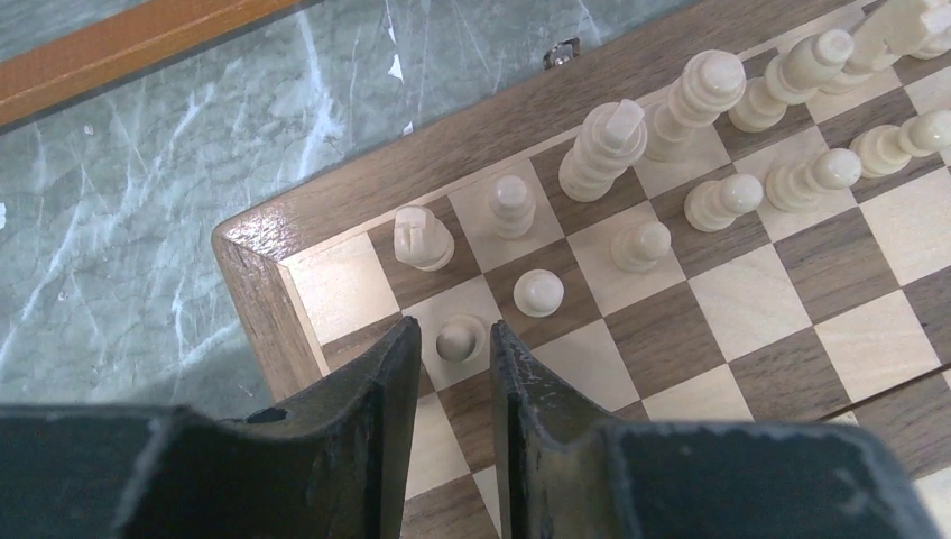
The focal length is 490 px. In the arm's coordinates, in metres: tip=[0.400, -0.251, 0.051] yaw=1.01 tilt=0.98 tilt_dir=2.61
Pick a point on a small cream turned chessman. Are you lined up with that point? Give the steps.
Small cream turned chessman: at (424, 244)
Where the gripper would land if it went straight down: (456, 328)
Offset right in the image ≈ -0.006 m
Offset up in the image ≈ 0.023 m
Image right, in the arm's axes = (cos(yaw), sin(yaw)) = (cos(1.01), sin(1.01)) = (0.532, 0.847)
Image up, in the arm's axes = (-sin(yaw), cos(yaw)) = (-0.847, 0.532)
Move = offset right × image right + offset up × image up = -0.006 × (0.532, 0.847) + 0.023 × (-0.847, 0.532) = (-0.023, 0.007) m
Target = tip + move = (0.400, -0.251) + (-0.023, 0.007) = (0.377, -0.244) m
Distance to move = √((-0.023)² + 0.007²) = 0.024 m
Lined up (within 0.02 m)? 0.024 ≥ 0.02, so no
